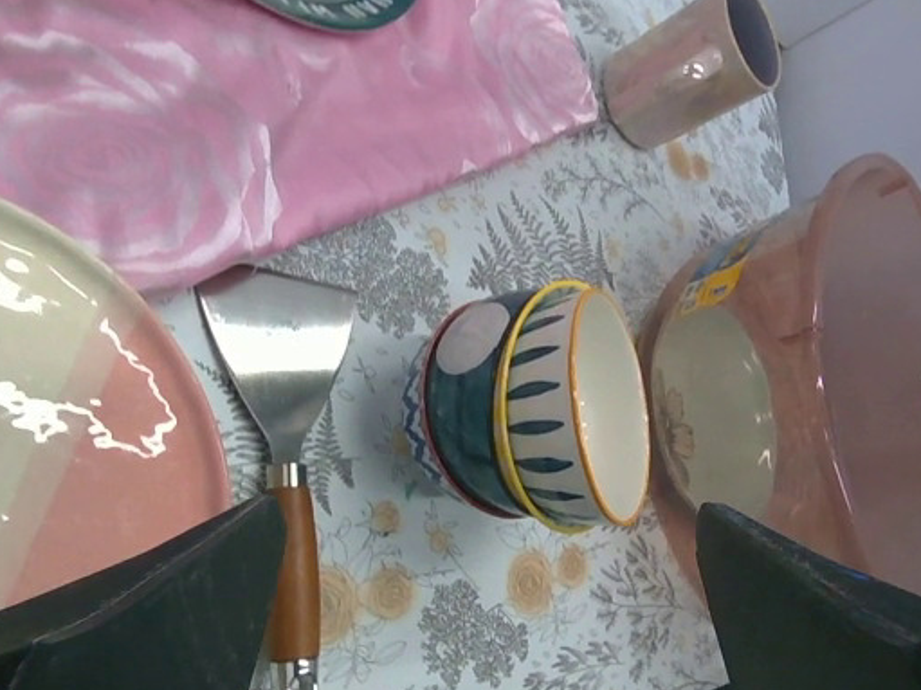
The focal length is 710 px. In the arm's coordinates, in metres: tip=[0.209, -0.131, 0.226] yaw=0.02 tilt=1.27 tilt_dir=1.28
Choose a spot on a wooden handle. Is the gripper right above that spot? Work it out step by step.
Wooden handle: pixel (294, 624)
Going straight down, the gripper lands at: (140, 562)
Gap right in the image ≈ 0.059 m
Gap up in the image ≈ -0.024 m
Image right, in the arm's axes = (cos(yaw), sin(yaw)) = (cos(0.02), sin(0.02)) = (1.000, 0.020)
Image up, in the arm's axes = (-sin(yaw), cos(yaw)) = (-0.020, 1.000)
Move = gap right * image right + gap up * image up = 0.059 * (1.000, 0.020) + (-0.024) * (-0.020, 1.000) = (0.059, -0.023) m
Goal = tip + move = (0.209, -0.131) + (0.059, -0.023) = (0.268, -0.154) m
Length of the move = sqrt(0.059^2 + (-0.023)^2) = 0.063 m
Lined up (within 0.02 m)? 0.063 >= 0.02, so no
